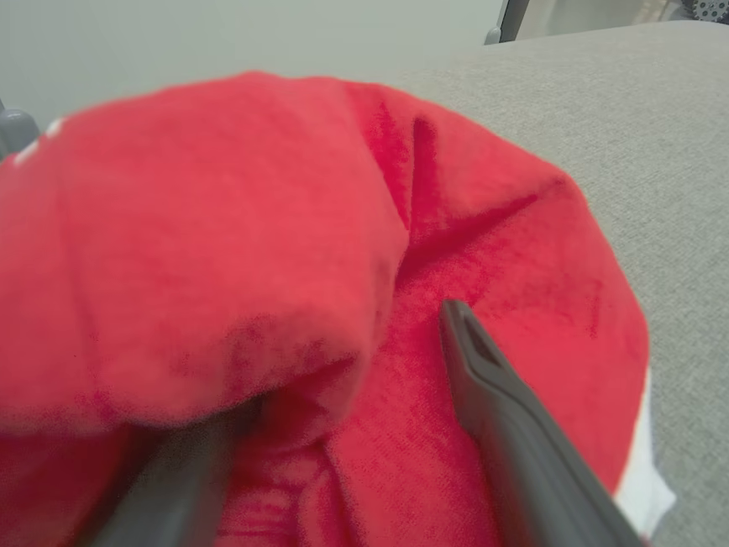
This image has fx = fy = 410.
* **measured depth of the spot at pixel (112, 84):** 21 inches
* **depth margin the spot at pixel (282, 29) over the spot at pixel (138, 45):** 4 inches
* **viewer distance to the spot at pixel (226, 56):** 24 inches
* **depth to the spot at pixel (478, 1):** 34 inches
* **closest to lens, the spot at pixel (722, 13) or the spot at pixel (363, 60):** The spot at pixel (363, 60)
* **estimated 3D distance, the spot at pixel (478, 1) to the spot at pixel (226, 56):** 23 inches
